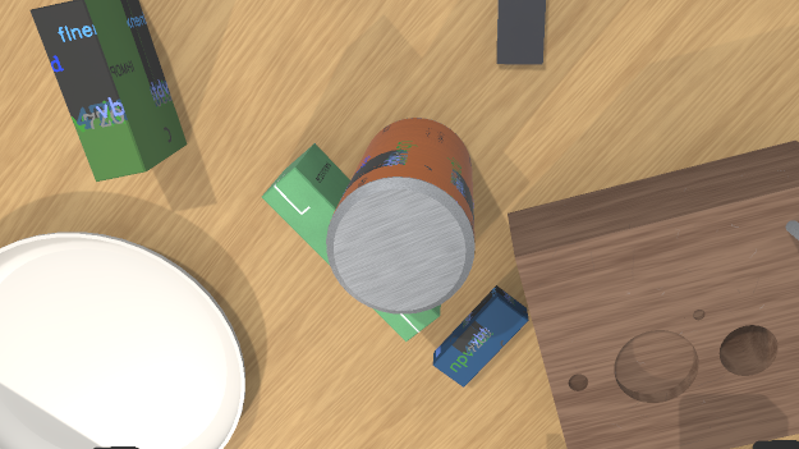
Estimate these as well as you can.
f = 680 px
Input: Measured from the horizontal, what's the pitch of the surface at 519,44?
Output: 0 degrees
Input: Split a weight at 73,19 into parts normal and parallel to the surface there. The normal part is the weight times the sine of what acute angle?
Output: 90 degrees
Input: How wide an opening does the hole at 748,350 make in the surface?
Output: 32 mm
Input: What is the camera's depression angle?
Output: 67 degrees
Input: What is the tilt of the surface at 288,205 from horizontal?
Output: 0 degrees
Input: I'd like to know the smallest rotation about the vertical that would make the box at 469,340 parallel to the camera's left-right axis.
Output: 52 degrees
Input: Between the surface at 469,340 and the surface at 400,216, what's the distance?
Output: 166 mm
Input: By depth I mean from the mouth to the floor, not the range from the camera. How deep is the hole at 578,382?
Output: 6 mm
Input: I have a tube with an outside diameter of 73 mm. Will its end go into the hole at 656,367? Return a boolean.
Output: False
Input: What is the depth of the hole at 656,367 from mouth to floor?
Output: 8 mm
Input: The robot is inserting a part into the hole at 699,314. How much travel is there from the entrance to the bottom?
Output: 3 mm
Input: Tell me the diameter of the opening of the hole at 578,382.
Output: 11 mm
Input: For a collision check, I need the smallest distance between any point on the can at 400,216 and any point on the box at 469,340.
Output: 59 mm
